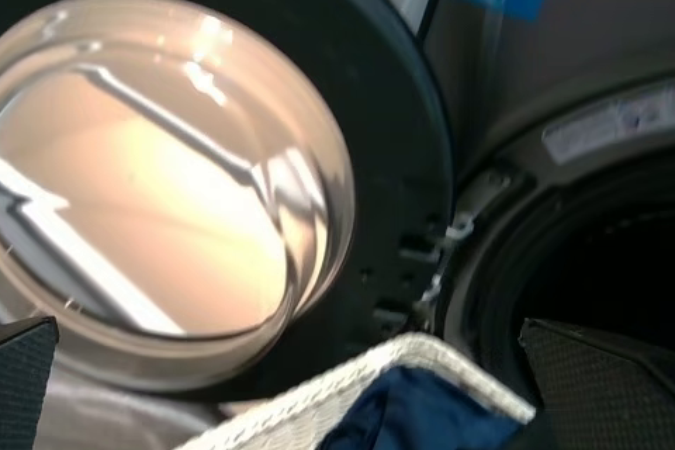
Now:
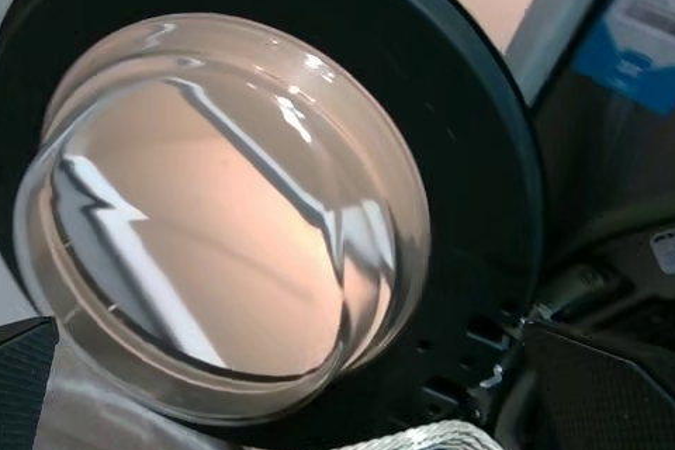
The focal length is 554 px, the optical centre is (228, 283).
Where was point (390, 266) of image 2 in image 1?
[321, 206]
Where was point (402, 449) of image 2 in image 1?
[366, 369]
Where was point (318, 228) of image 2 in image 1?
[248, 184]
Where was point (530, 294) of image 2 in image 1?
[450, 205]
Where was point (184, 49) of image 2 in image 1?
[82, 35]
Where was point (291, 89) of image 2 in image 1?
[195, 55]
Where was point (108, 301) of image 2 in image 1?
[63, 296]
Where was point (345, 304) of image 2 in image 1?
[287, 250]
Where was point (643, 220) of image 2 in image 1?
[532, 118]
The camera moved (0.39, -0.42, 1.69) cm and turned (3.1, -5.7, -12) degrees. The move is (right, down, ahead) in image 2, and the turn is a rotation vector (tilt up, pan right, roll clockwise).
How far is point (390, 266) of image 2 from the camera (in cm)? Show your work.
Match in image 1: (321, 206)
Lens distortion: small
Corrected for the turn = (321, 206) rotated by (-3.1, 5.7, 12) degrees = (389, 262)
Shift in y = 262 - 266 = -4 px, too small to triangulate
Depth by eye ≈ 34.0 cm
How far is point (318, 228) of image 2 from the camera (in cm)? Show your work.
Match in image 1: (248, 184)
Lens distortion: small
Corrected for the turn = (248, 184) rotated by (-3.1, 5.7, 12) degrees = (320, 226)
Shift in x = 320 - 318 = 2 px, too small to triangulate
Depth by eye ≈ 32.5 cm
